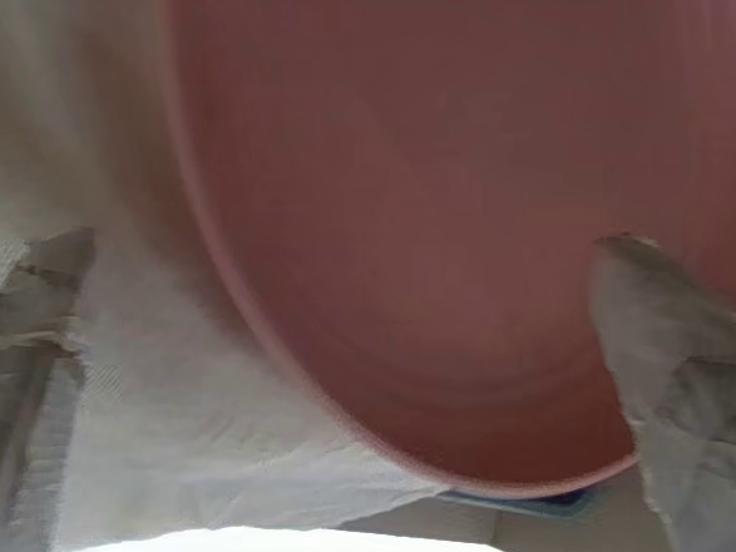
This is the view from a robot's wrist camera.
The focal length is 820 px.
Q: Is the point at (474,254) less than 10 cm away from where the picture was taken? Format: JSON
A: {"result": false}
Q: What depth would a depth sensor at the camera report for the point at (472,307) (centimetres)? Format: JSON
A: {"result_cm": 20.1}
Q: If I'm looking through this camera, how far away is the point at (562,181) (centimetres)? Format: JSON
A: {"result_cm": 21.4}
